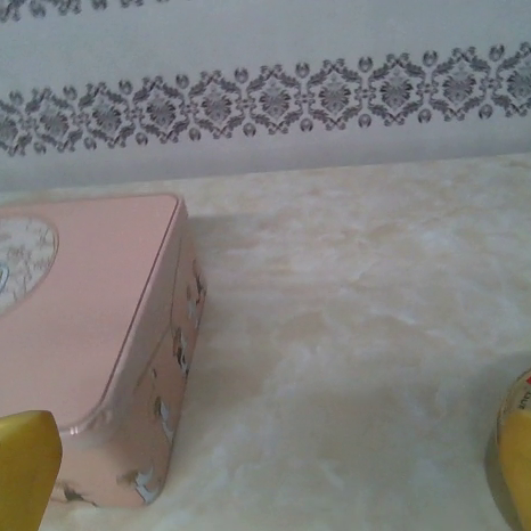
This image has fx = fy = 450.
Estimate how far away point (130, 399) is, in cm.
20.8
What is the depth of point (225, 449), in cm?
25.6
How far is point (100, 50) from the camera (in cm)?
43.3
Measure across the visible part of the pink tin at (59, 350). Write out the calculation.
Real size ≈ 18.7 cm
Edge pixels: (59, 202), (59, 499)
Apparent size = 499 - 202 = 297 px
